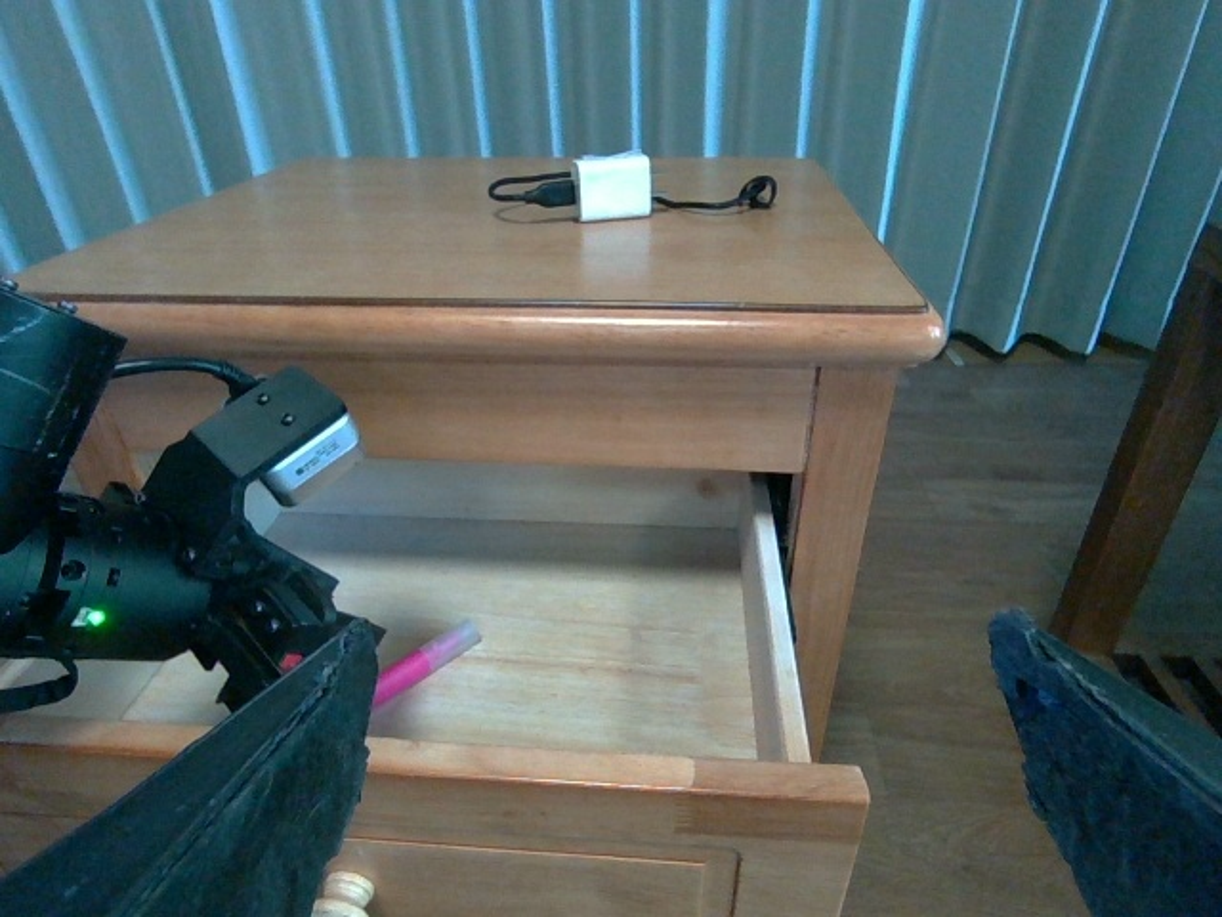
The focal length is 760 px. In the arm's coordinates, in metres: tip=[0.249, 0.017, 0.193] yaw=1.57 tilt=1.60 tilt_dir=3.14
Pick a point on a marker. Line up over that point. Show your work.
Marker: at (426, 665)
Where the gripper would land: (668, 910)
Offset right in the image: about -0.120 m
Offset up in the image: about 0.244 m
Image right, in the arm's axes = (cos(yaw), sin(yaw)) = (cos(1.57), sin(1.57)) = (0.001, 1.000)
Image up, in the arm's axes = (-sin(yaw), cos(yaw)) = (-1.000, 0.001)
Move = offset right * image right + offset up * image up = -0.120 * (0.001, 1.000) + 0.244 * (-1.000, 0.001) = (-0.244, -0.120) m
Goal = tip + move = (0.249, 0.017) + (-0.244, -0.120) = (0.005, -0.103) m
Distance to move = sqrt((-0.244)^2 + (-0.120)^2) = 0.272 m
Already lined up (within 0.02 m)? 0.272 >= 0.02, so no
